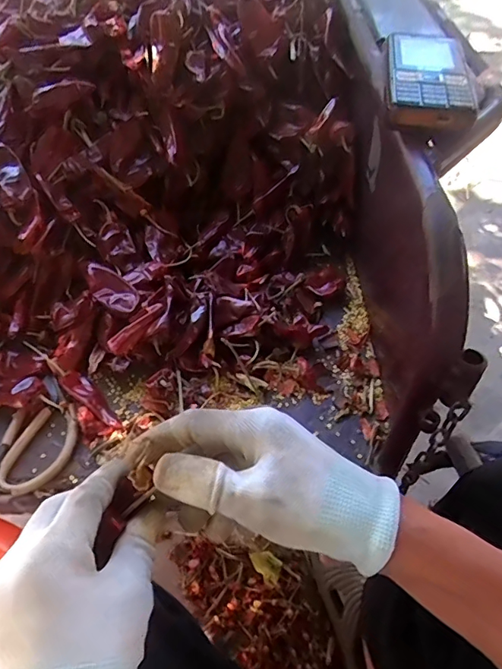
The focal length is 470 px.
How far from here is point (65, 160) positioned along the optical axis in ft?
1.739

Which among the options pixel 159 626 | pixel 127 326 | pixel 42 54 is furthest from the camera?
pixel 42 54

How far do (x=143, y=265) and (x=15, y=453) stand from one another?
0.227 meters

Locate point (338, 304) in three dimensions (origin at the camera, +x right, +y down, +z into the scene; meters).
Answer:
(0.098, -0.034, 0.527)

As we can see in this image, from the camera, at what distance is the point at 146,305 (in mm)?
476

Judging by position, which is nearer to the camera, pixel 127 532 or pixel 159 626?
pixel 127 532

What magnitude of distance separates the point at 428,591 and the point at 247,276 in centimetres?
37.0

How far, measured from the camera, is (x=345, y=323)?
515 mm

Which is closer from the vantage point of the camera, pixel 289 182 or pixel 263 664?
pixel 289 182

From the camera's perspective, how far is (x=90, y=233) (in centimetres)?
52.1

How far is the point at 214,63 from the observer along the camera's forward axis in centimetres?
53.7

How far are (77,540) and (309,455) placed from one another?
0.125 meters

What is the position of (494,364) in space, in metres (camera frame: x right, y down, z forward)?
(0.514, 0.063, 0.994)

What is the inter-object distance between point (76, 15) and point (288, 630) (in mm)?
844

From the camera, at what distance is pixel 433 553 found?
0.781 ft

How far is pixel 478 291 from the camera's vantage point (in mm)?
1118

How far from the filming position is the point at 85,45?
0.519 m

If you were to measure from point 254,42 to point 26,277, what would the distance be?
1.203ft

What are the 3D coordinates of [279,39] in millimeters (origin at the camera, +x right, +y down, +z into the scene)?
(33, -342, 543)

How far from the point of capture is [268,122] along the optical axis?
0.559 metres

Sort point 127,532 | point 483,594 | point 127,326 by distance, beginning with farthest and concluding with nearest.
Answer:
point 127,326 → point 127,532 → point 483,594

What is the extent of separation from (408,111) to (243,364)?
25.7 centimetres

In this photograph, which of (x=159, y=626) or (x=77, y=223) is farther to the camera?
(x=77, y=223)
